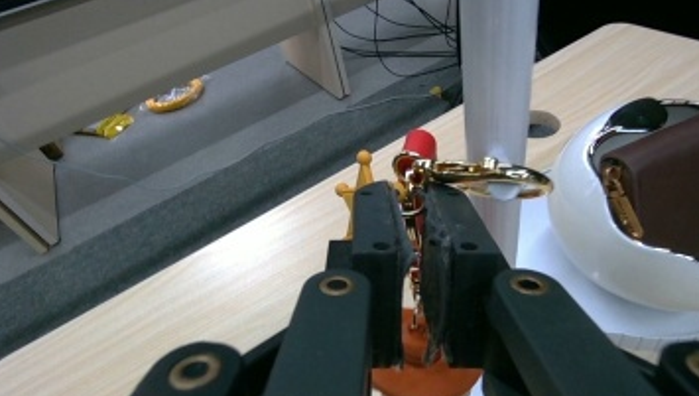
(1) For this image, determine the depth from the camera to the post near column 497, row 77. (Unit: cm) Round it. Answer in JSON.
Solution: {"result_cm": 12}
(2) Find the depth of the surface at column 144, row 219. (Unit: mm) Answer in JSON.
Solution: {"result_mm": 1566}
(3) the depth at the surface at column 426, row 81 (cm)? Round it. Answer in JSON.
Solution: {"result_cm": 184}
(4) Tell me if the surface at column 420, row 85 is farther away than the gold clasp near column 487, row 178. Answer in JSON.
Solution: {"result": true}
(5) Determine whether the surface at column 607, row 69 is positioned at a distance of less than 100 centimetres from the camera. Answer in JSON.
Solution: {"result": true}
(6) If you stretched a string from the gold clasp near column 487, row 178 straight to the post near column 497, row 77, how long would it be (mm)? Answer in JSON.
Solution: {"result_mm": 28}
